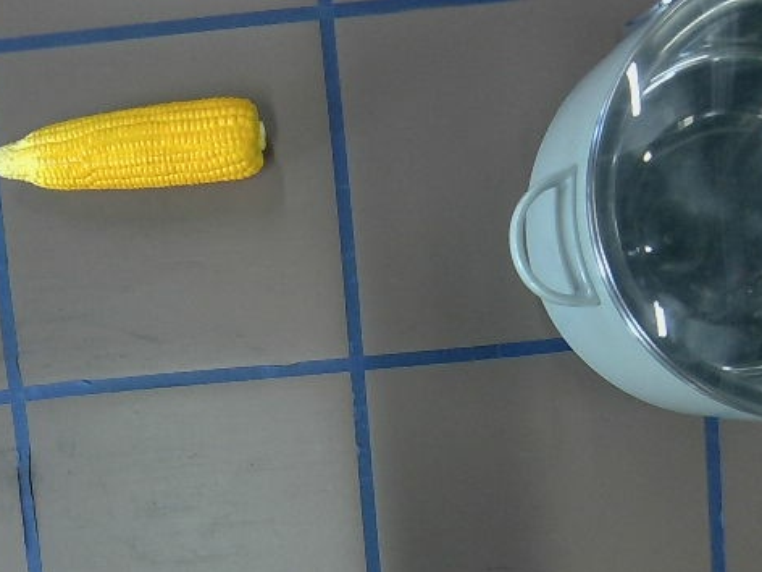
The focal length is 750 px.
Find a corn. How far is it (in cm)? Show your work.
Position in the image: (210, 139)
Edges: (122, 111), (130, 188)
Size in pixels = √((130 − 122)² + (188 − 111)²) = 77 px
True size ≈ 4.7 cm
Distance from the camera = focal length × true size / size in pixels = 750 × 4.7 / 77 = 45.8 cm
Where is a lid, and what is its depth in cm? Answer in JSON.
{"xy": [709, 236], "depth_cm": 45.2}
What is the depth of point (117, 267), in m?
0.517
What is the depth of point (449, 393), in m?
0.515
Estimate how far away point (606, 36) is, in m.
0.496
